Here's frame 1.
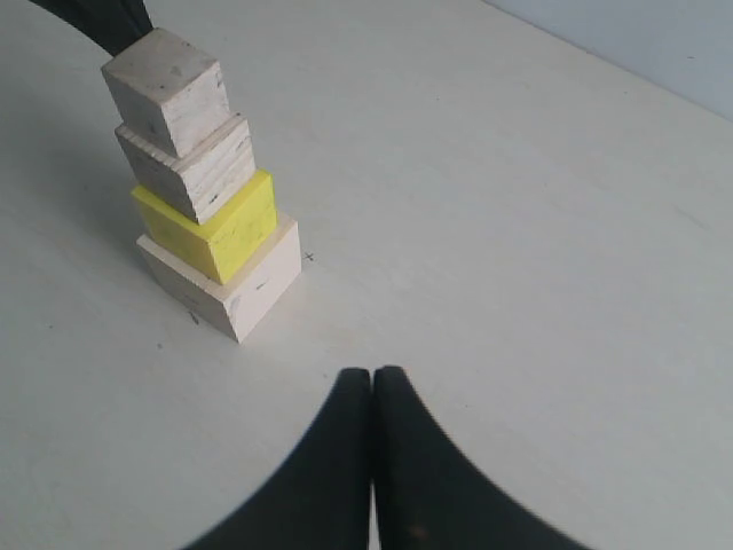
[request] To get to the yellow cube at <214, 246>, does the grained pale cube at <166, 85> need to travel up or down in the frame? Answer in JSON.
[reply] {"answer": "down"}
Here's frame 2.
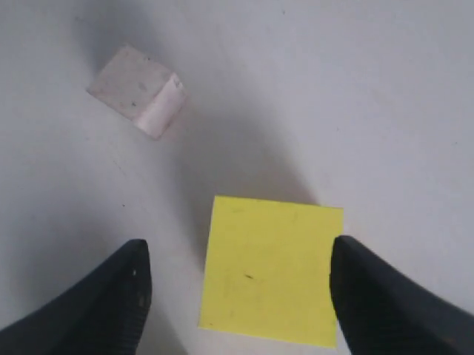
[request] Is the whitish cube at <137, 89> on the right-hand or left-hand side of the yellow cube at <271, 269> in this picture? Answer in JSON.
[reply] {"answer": "left"}
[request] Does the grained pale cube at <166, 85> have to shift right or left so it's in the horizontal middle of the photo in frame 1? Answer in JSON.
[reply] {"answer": "right"}
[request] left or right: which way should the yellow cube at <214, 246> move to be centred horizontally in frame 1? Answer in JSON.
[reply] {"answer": "right"}
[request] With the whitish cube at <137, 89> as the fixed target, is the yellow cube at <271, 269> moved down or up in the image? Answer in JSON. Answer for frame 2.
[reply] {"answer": "up"}
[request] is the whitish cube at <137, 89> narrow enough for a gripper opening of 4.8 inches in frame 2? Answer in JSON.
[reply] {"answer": true}
